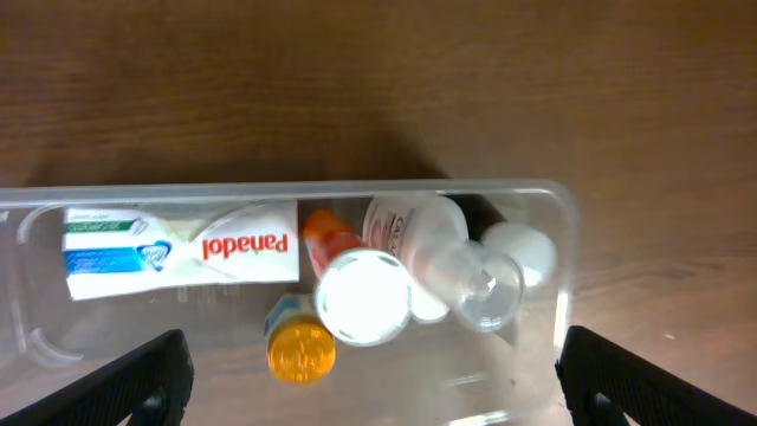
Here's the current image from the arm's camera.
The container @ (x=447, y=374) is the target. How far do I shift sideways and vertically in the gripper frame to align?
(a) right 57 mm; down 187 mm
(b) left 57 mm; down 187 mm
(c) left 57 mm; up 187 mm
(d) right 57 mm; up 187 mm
a

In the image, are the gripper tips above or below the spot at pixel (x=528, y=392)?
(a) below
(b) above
b

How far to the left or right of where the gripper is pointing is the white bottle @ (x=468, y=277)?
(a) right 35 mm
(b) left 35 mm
a

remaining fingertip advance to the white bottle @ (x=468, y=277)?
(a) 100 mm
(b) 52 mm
b

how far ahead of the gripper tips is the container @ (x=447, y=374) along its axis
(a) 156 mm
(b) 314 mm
a

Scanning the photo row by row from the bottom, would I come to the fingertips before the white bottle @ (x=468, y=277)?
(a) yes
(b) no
a

